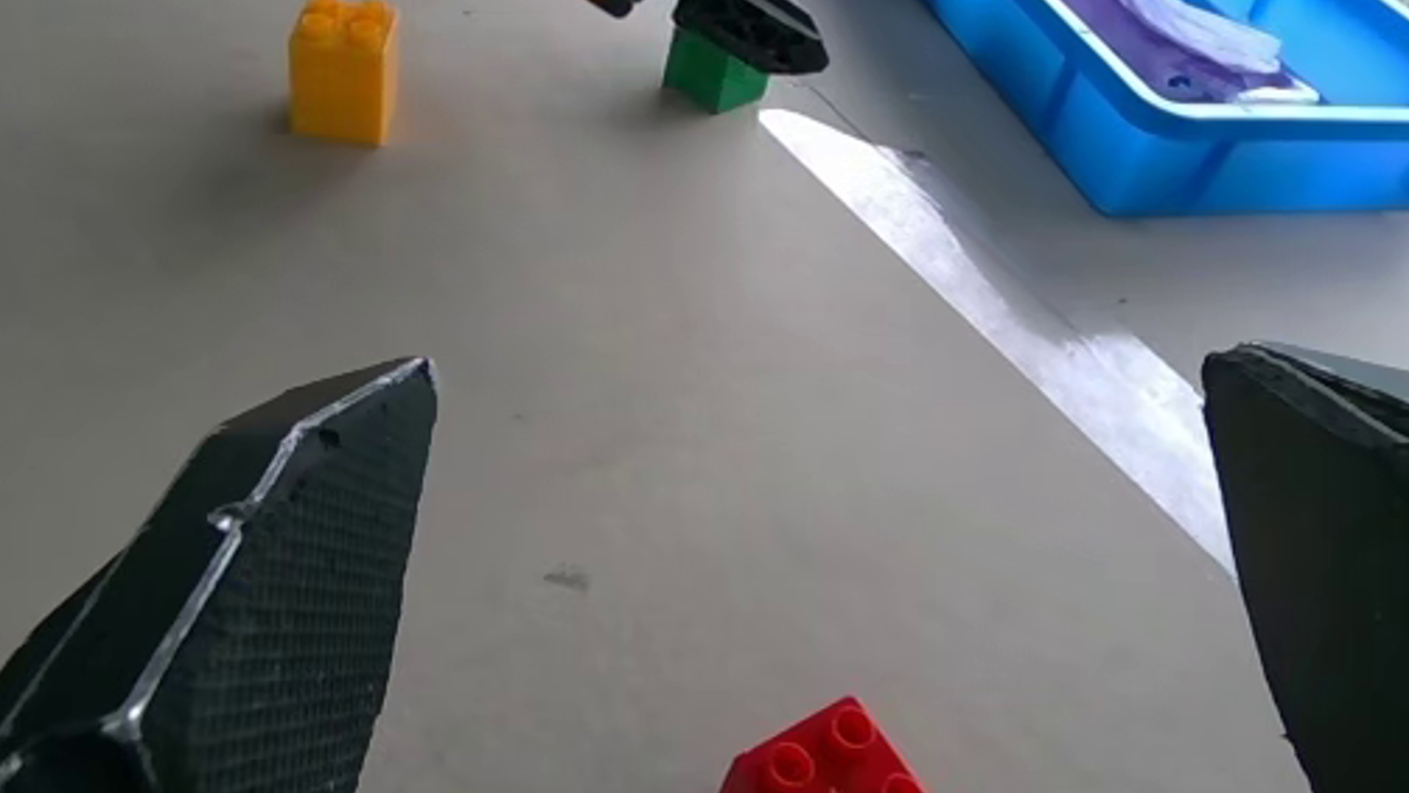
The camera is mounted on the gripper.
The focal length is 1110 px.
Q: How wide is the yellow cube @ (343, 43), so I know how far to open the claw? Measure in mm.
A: 33
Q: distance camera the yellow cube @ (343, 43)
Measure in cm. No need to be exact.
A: 35
